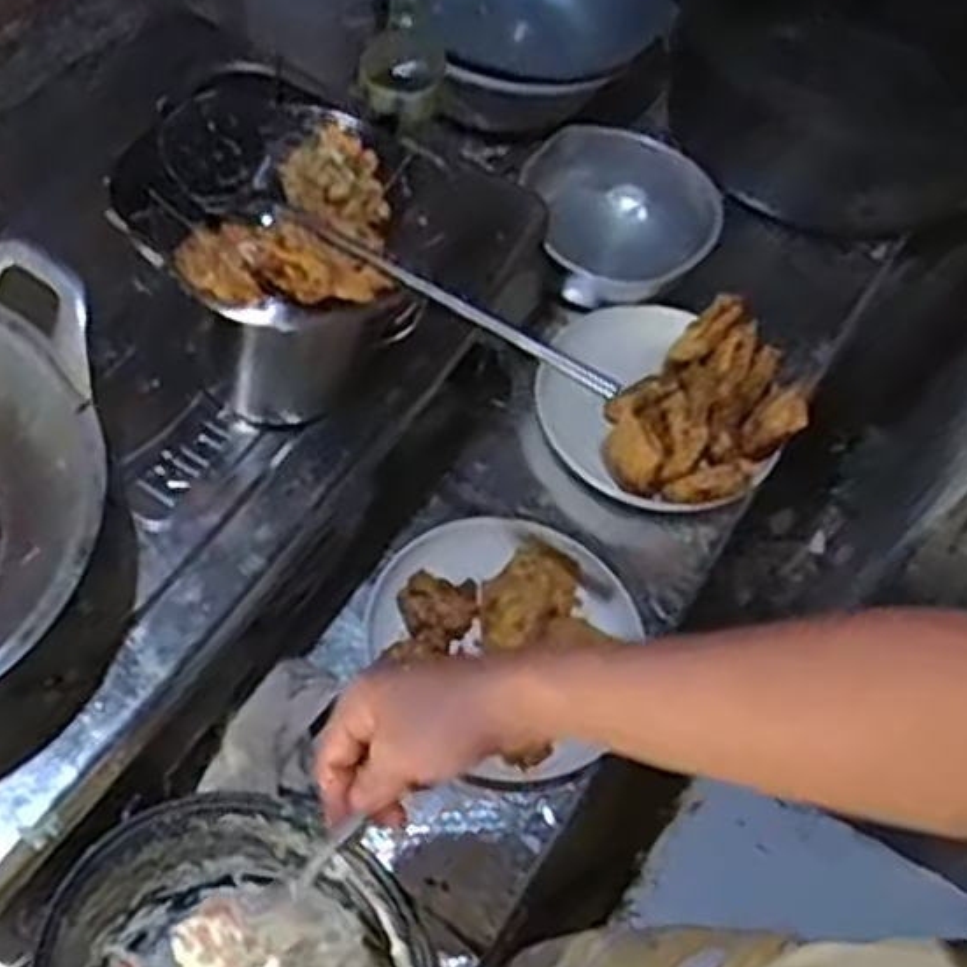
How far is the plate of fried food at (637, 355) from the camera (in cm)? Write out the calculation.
Edge pixels: (532, 397), (811, 397)
True size ≈ 24.9 cm
Apparent size = 811 − 532 = 279 px
Focal length ≈ 1170 px
Distance = focal length × true size ÷ apparent size = 1170 × 24.9 ÷ 279 = 104.4 cm
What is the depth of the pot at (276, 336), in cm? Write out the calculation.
Edge pixels: (160, 97), (346, 386)
True size ≈ 24.0 cm
Apparent size = √((346 − 160)² + (386 − 97)²) = 344 px
Distance = focal length × true size ÷ apparent size = 1170 × 24.0 ÷ 344 = 81.6 cm
